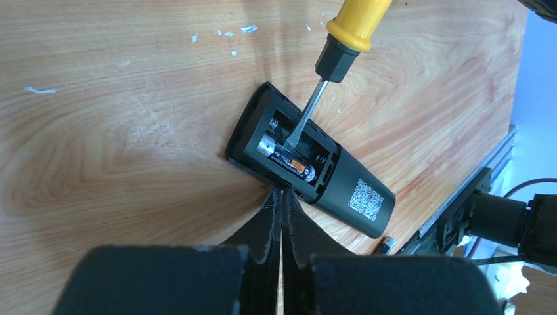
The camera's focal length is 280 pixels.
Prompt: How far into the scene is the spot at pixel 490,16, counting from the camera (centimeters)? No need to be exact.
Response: 35 cm

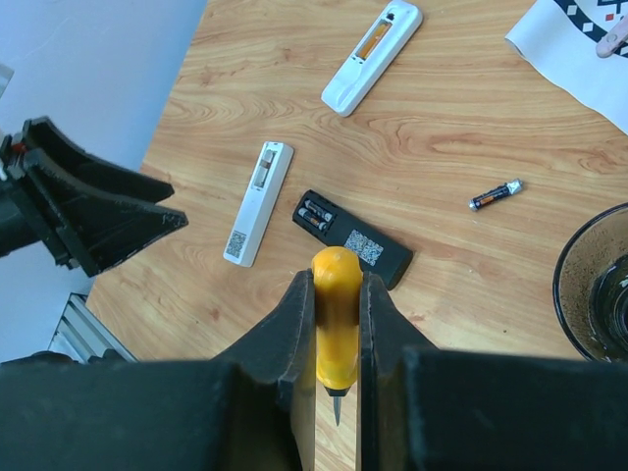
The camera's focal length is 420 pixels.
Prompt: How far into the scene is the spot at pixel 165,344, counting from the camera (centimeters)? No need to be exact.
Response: 57 cm

